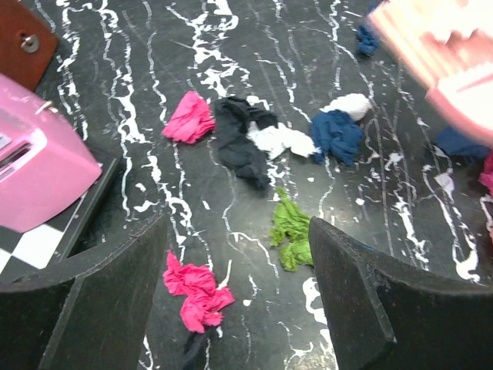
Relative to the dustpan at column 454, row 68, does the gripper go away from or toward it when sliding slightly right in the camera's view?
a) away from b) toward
b
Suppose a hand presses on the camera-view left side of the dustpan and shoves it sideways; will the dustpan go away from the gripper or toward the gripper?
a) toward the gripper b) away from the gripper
b
